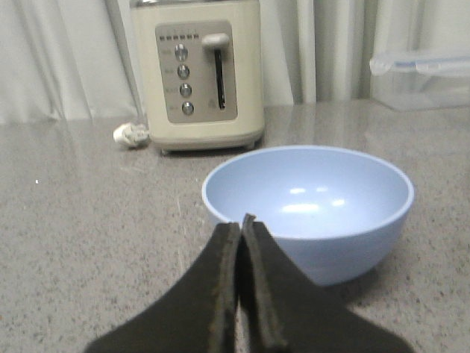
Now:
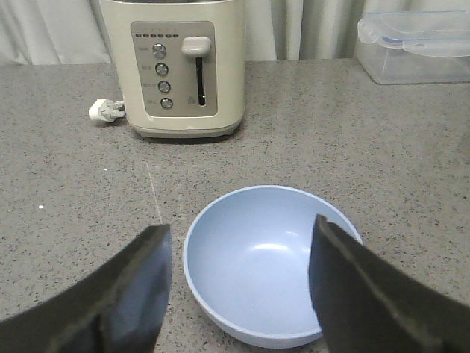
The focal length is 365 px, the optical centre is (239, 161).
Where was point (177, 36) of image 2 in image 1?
[197, 36]
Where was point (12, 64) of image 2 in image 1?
[47, 120]
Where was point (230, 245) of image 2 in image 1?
[255, 211]
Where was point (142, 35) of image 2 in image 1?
[165, 37]
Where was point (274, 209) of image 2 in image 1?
[302, 173]
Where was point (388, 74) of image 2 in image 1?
[407, 98]
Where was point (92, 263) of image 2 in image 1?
[103, 241]
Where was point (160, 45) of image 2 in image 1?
[181, 47]
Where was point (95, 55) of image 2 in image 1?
[123, 108]
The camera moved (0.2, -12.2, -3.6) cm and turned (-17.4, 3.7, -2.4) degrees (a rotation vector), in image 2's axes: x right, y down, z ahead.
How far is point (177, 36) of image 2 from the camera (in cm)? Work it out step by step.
In image 1: (197, 36)
Lens distortion: small
Corrected for the turn = (197, 36) rotated by (17.4, -3.7, 2.4) degrees = (172, -112)
Disparity in y = -112 − 36 = -148 px
Pixels from centre = -112 − 161 = -273 px
Depth = (focal length × move down − pixels from centre × move ahead) ÷ disparity = (365 × (-12.2) − (-273) × (-3.6)) ÷ (-148) = (-4453 − 982.8) ÷ (-148) = -5435.8 ÷ (-148) = 36.7 cm
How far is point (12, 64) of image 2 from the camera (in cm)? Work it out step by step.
In image 1: (47, 120)
Lens distortion: small
Corrected for the turn = (47, 120) rotated by (17.4, -3.7, 2.4) degrees = (1, -14)
Disparity in y = -14 − 64 = -78 px
Pixels from centre = -14 − 161 = -175 px
Depth = (focal length × move down − pixels from centre × move ahead) ÷ disparity = (365 × (-12.2) − (-175) × (-3.6)) ÷ (-78) = (-4453 − 630) ÷ (-78) = -5083 ÷ (-78) = 65.2 cm
